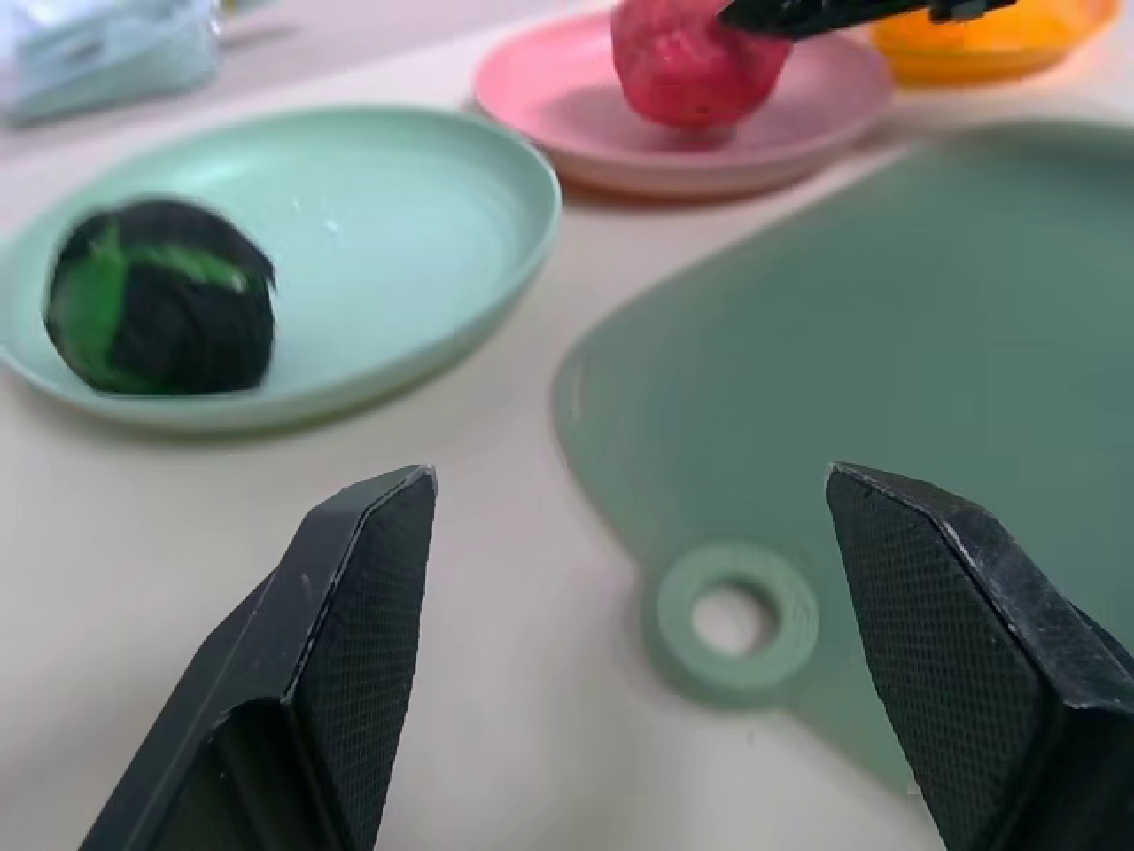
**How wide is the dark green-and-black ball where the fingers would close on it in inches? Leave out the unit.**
2.3

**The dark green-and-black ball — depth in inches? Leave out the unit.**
7.3

